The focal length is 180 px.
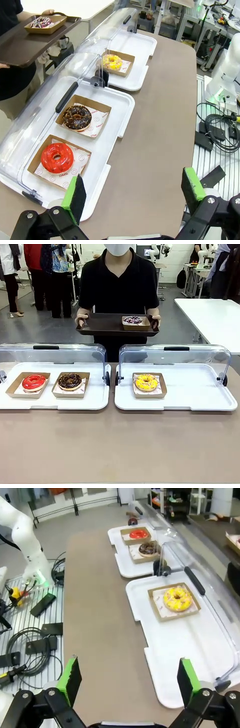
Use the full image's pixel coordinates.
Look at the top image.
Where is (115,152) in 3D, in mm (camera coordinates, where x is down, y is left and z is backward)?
(98, 14, -547)

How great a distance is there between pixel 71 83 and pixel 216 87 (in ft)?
2.699

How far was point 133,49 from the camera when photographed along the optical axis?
86.4cm

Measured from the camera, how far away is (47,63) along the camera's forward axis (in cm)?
176.1

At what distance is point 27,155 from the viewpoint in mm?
336

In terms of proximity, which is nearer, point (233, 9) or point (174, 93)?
point (174, 93)

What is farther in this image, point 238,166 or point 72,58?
point 238,166

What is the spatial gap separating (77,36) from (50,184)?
97.86 inches

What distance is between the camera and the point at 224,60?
826 millimetres

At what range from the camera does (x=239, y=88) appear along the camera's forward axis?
208.1cm

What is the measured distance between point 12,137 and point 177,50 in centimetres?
92.7

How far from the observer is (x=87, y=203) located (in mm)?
429

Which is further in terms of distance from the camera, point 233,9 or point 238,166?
point 233,9

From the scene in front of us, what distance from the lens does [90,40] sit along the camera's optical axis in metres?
0.604

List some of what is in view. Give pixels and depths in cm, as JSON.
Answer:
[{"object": "table", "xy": [157, 115], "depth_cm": 65.1}, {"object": "red donut", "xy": [57, 157], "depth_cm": 48.3}, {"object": "chocolate donut", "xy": [77, 116], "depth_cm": 57.0}]

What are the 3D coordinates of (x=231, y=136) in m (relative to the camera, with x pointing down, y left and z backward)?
(0.082, -0.578, -0.819)

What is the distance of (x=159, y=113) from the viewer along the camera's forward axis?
656 millimetres

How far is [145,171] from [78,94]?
350 millimetres
